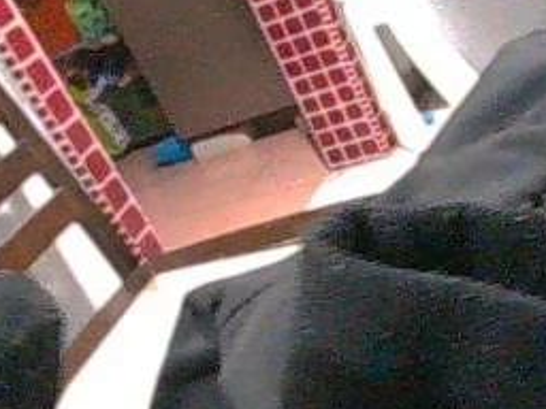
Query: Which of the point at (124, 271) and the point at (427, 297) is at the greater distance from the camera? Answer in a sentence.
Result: The point at (124, 271) sits farther back.
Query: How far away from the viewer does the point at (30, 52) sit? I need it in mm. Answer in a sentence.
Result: It's about 1143 millimeters away.
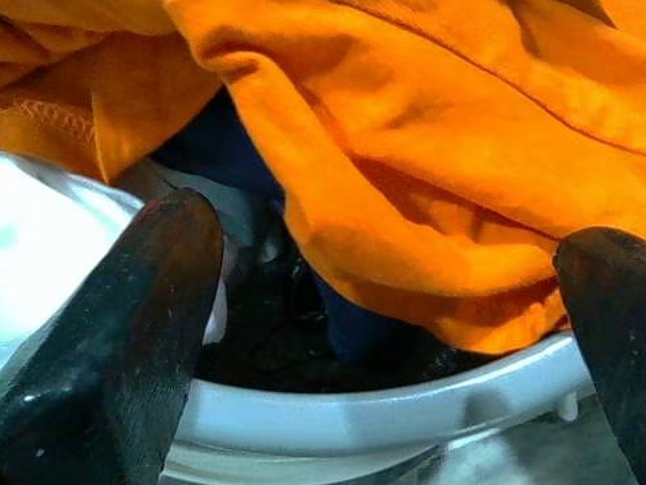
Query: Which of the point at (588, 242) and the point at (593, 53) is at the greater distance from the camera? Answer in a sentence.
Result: The point at (593, 53) sits farther back.
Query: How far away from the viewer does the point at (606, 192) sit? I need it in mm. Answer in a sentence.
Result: It's about 145 millimeters away.
